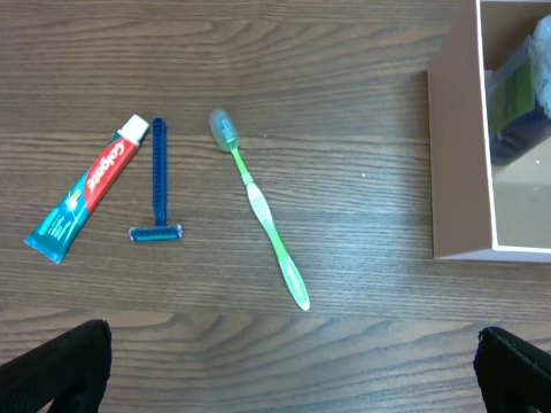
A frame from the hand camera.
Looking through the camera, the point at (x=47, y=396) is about 7.4 centimetres away.
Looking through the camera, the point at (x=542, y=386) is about 6.8 centimetres away.
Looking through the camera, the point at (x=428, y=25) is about 36.2 centimetres away.
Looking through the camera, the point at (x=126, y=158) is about 34.3 centimetres away.
